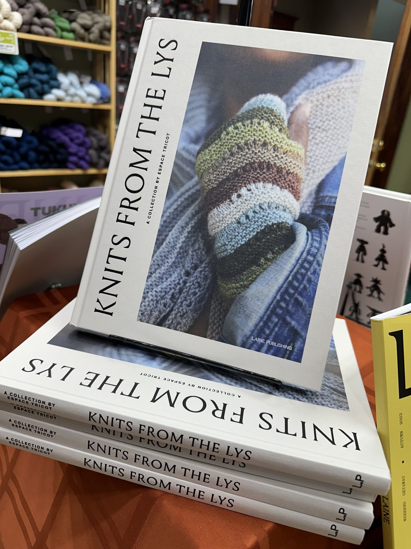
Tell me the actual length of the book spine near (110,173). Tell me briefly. 270 millimeters or so.
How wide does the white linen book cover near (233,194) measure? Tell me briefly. It's about 202 millimeters across.
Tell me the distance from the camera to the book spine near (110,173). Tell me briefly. Its depth is about 430 millimeters.
